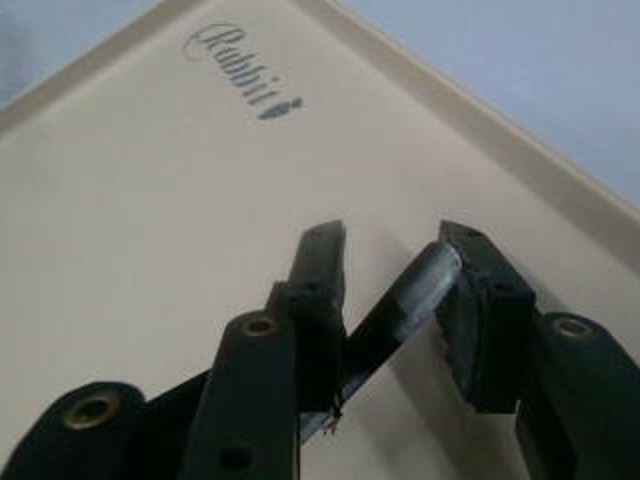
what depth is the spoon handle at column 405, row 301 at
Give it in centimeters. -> Somewhere near 8.1 centimeters.
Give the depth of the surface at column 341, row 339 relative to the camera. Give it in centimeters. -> The depth is 7.9 centimeters.
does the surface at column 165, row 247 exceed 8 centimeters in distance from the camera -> yes
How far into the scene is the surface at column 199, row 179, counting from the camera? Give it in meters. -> About 0.182 meters from the camera.
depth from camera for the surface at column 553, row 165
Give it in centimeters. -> I'd estimate 11.8 centimeters.
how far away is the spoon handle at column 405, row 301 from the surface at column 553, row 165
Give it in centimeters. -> approx 7.0 centimeters
